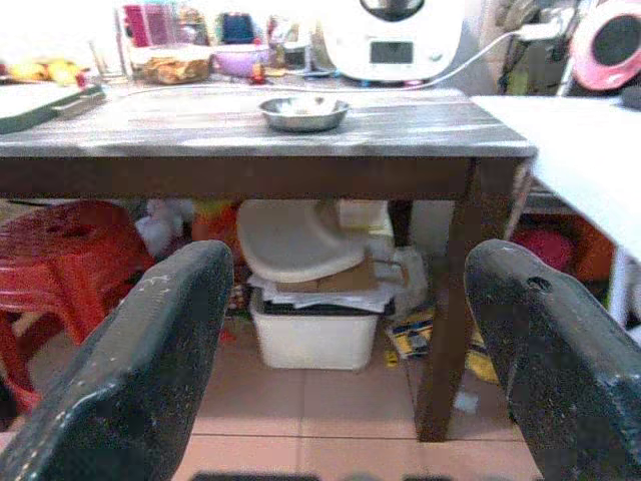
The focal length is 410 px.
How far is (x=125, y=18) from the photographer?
0.877m

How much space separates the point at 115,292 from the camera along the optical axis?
0.890 meters

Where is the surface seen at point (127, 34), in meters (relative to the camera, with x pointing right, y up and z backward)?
(-0.429, 0.444, -0.888)

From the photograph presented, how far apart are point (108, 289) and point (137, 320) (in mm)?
862

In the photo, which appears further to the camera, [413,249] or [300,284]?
[413,249]

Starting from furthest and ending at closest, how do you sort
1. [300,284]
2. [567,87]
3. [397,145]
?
1. [300,284]
2. [567,87]
3. [397,145]

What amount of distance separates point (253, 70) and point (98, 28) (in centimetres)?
33.9

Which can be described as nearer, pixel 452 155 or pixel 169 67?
pixel 452 155

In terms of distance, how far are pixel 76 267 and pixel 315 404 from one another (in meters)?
0.611

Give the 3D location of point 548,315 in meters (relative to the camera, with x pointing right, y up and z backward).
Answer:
(0.038, -0.013, -0.069)

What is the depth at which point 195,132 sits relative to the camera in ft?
1.858

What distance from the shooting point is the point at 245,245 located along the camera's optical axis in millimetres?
1069

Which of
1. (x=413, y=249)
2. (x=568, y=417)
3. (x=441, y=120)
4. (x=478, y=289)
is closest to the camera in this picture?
(x=568, y=417)

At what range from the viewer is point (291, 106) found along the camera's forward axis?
63.1 cm

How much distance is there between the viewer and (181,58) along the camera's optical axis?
845 mm

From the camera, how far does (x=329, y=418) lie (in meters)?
0.968

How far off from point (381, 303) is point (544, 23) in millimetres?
701

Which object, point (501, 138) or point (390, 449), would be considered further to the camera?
point (390, 449)

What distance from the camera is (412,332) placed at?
41.59 inches

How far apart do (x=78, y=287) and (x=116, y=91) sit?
39.4 cm

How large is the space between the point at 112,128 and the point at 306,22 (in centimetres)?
61.5

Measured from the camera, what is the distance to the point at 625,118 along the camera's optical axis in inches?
25.04

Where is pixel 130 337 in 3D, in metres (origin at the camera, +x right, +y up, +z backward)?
(-0.029, -0.015, -0.061)
